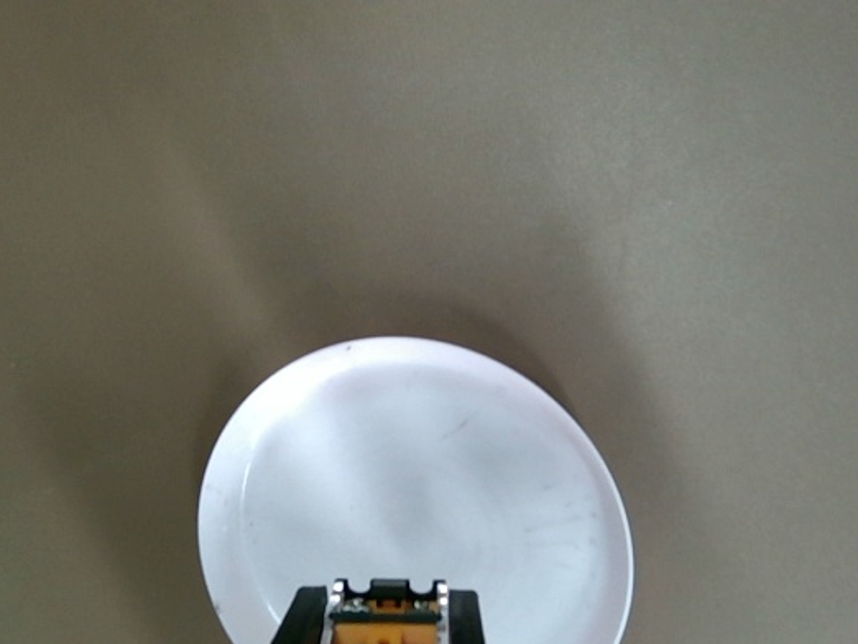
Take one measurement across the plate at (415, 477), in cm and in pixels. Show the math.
True size ~ 18.0 cm
Opposite edges: (203, 477), (630, 534)
Apparent size = sqrt((630 - 203)**2 + (534 - 477)**2) = 431 px
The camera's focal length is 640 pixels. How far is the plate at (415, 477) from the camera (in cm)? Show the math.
Depth = focal length * true size / apparent size = 640 * 18.0 / 431 = 26.7 cm
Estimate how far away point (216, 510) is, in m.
0.284
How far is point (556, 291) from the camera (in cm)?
24.9
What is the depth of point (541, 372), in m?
0.256
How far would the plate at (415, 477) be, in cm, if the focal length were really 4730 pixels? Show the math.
Depth = focal length * true size / apparent size = 4730 * 18.0 / 431 = 197.5 cm
